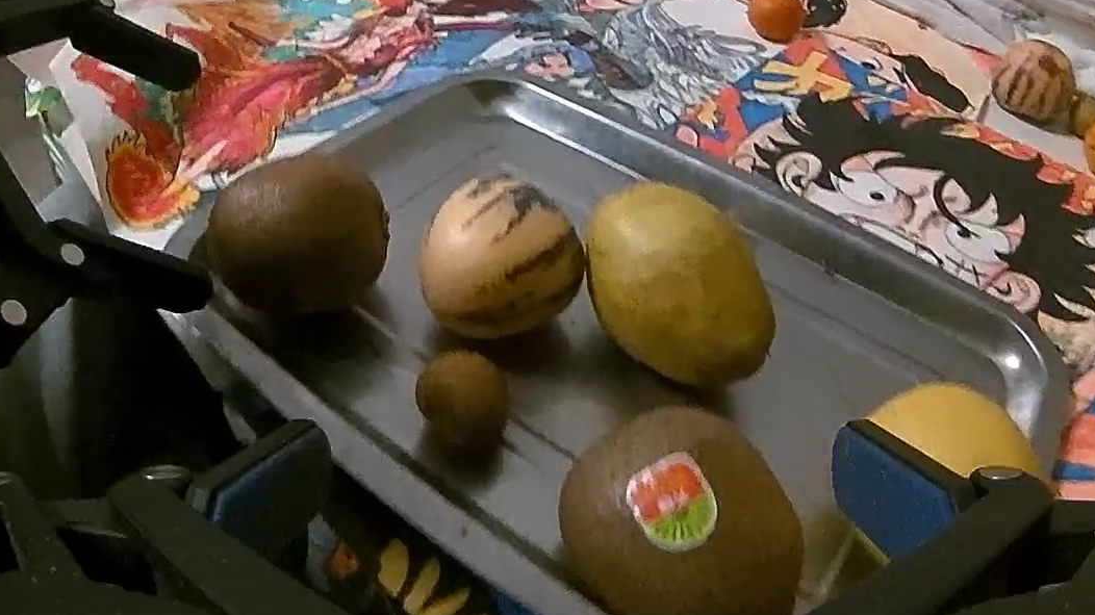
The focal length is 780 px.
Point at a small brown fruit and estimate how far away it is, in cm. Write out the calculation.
Pixel: (461, 398)
Opposite edges: (462, 350), (462, 453)
Apparent span = 453 − 350 = 103 px
Actual span ≈ 3.0 cm
Distance = focal length × actual span ÷ apparent span = 780 × 3.0 ÷ 103 = 22.7 cm
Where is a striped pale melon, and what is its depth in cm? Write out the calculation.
Pixel: (501, 257)
Opposite edges: (436, 322), (554, 204)
Apparent span = √((554 − 436)² + (322 − 204)²) = 167 px
Actual span ≈ 5.3 cm
Distance = focal length × actual span ÷ apparent span = 780 × 5.3 ÷ 167 = 24.8 cm
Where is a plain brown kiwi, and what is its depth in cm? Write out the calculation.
Pixel: (298, 231)
Opposite edges: (284, 158), (309, 317)
Apparent span = √((309 − 284)² + (317 − 158)²) = 161 px
Actual span ≈ 5.4 cm
Distance = focal length × actual span ÷ apparent span = 780 × 5.4 ÷ 161 = 26.2 cm
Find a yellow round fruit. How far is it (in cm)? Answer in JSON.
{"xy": [953, 434], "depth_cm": 18.8}
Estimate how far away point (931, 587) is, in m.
0.064
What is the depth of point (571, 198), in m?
0.327
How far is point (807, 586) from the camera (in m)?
0.202
